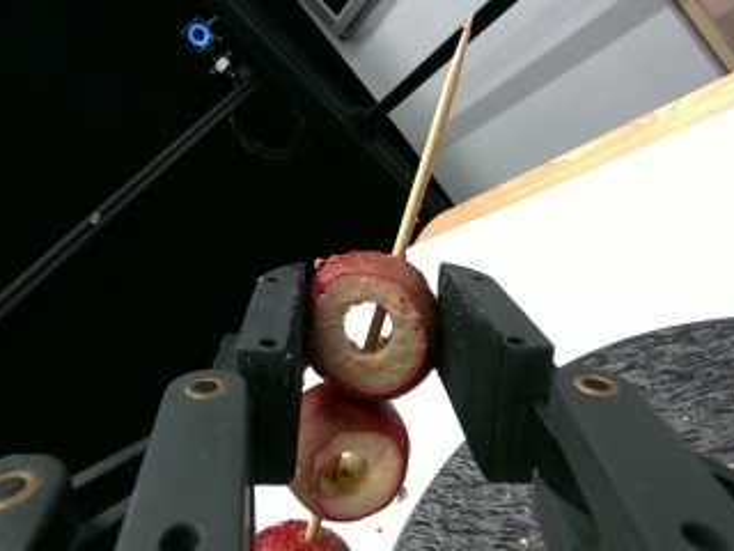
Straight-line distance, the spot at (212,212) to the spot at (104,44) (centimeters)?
Roughly 51.8 centimeters in a straight line.
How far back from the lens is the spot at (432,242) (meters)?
That's 0.546 meters.
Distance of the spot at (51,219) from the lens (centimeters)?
Maybe 110.9 centimeters.
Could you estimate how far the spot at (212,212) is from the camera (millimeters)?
The camera is 1350 millimeters from the spot at (212,212).
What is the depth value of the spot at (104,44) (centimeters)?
126.3 centimeters from the camera.
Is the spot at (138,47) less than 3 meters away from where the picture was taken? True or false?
True.
